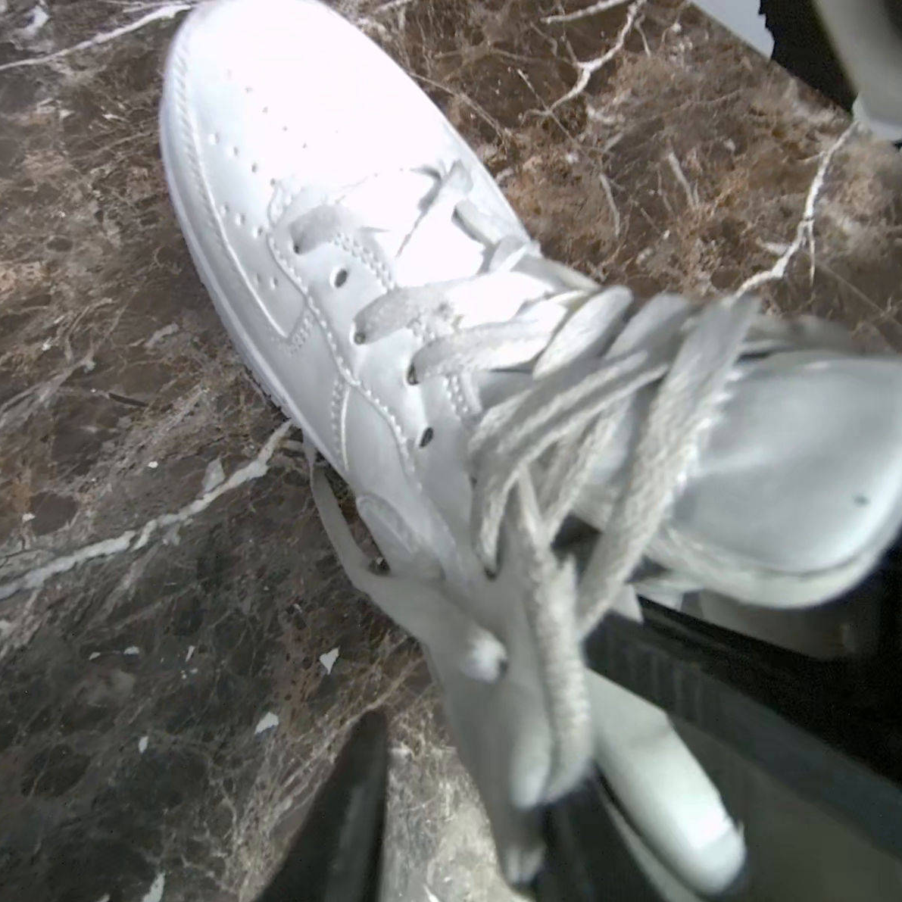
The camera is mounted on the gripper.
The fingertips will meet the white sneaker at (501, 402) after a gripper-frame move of 10 mm right, 52 mm up and 24 mm forward.
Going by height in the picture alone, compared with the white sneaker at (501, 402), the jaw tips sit lower.
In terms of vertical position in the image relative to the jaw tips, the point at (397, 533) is further up.
